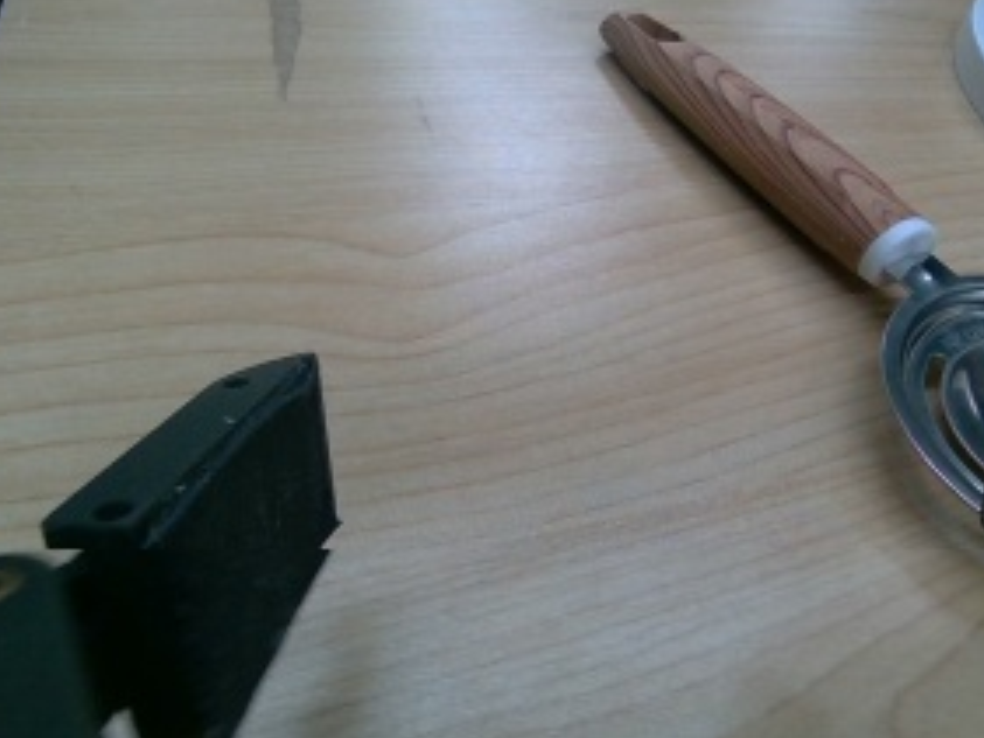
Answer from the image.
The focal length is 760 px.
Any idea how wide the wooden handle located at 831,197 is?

2.0 cm

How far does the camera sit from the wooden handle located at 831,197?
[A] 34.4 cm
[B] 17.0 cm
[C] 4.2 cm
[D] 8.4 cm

B

